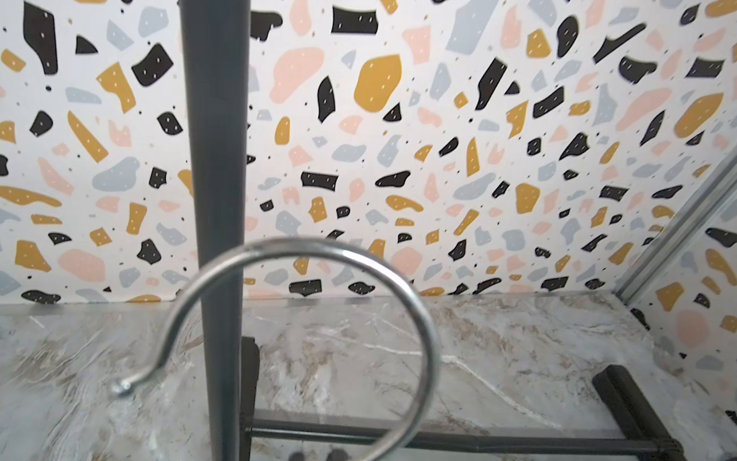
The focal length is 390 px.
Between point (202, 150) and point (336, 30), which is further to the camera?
point (336, 30)

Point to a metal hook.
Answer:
(293, 244)

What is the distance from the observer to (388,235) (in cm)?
62.5

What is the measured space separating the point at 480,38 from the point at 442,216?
9.41 inches

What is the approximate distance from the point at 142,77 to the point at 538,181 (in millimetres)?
567

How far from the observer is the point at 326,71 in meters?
0.448

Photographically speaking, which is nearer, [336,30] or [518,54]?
[336,30]

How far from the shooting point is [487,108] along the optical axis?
544 mm

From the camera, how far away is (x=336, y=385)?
517mm

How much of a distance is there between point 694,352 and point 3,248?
1.120 meters

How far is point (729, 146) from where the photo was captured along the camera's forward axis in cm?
71.1

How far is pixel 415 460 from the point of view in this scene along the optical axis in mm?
472

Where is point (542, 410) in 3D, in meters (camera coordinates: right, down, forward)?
(0.242, 0.243, 0.582)

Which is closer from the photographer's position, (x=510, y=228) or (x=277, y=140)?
(x=277, y=140)

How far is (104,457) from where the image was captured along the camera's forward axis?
1.220 ft

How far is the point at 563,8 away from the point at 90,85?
20.95 inches

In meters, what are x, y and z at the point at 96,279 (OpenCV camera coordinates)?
(-0.395, 0.066, 0.503)

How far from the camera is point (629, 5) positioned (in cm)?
51.9
